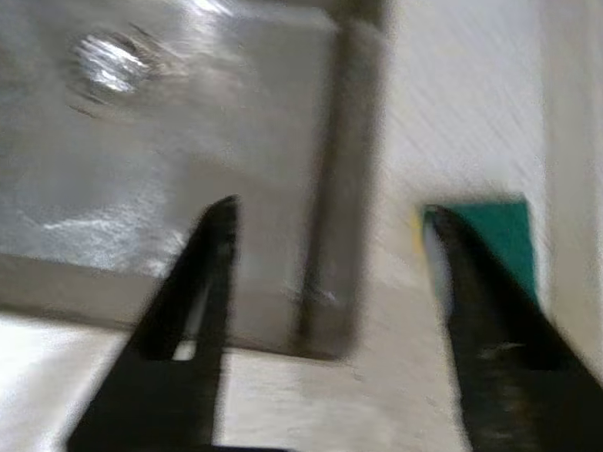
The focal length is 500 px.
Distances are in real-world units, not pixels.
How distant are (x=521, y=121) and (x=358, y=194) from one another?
115 mm

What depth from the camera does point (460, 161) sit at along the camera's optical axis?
0.952 feet

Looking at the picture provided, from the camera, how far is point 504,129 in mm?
301

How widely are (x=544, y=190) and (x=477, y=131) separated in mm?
51

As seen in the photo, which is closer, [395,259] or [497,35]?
[395,259]

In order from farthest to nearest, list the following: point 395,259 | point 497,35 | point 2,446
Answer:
point 497,35, point 395,259, point 2,446

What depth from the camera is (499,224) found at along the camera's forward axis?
0.859 feet

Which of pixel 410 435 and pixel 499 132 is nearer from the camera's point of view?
pixel 410 435

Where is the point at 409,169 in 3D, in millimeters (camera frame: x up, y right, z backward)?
(32, 60, -284)

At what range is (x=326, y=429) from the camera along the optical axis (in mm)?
232

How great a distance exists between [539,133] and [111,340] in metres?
0.267

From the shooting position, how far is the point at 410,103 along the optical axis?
29.8 cm

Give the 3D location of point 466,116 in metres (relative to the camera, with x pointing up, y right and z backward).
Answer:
(0.065, 0.098, -0.300)

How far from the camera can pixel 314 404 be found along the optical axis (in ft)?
0.772

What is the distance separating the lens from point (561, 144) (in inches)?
11.42

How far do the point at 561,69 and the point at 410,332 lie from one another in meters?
0.186

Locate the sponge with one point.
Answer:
(498, 236)

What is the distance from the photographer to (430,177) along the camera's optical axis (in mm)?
284
